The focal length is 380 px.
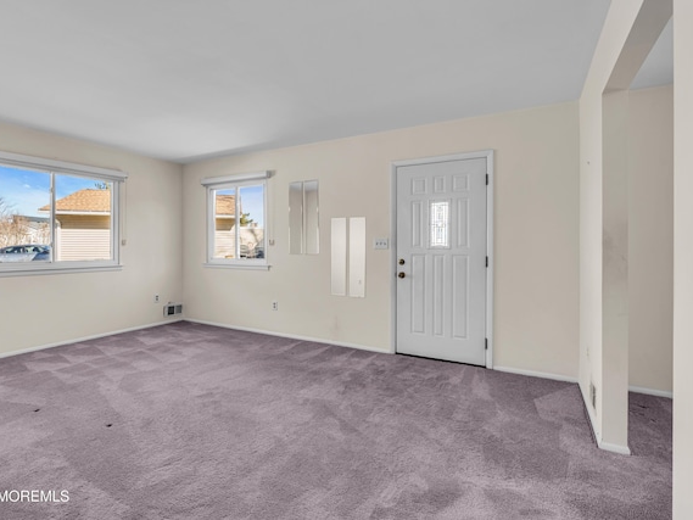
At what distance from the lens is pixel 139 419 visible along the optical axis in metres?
2.57

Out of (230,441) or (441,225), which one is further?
(441,225)

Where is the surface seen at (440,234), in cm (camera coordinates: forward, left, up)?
(393, -97, 26)

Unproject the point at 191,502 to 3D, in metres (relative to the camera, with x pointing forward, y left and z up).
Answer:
(1.74, 0.72, -1.13)

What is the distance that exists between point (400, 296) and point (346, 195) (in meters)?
1.34

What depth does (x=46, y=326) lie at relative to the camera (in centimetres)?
429

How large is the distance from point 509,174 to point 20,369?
5.02 meters

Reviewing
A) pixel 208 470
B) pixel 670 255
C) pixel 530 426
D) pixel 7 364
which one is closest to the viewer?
pixel 208 470

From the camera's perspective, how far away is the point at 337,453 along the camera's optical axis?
2.18 meters

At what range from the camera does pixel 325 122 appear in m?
3.87

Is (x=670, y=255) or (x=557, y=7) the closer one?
(x=557, y=7)

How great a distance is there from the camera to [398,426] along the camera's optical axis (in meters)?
2.52

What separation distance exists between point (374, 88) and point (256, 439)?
8.89 feet

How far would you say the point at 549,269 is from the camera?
11.3 ft

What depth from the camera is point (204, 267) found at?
18.6 feet

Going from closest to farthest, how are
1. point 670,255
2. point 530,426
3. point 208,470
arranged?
1. point 208,470
2. point 530,426
3. point 670,255

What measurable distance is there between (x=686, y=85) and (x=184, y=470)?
101 inches

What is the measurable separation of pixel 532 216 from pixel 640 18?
2.10 meters

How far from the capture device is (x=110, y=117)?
3.66 m

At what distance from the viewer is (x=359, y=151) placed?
4353 mm

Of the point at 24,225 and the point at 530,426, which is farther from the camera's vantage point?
the point at 24,225

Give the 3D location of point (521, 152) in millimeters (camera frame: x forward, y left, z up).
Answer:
(3538, -1621, 993)

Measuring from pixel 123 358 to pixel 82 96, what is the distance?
2555mm
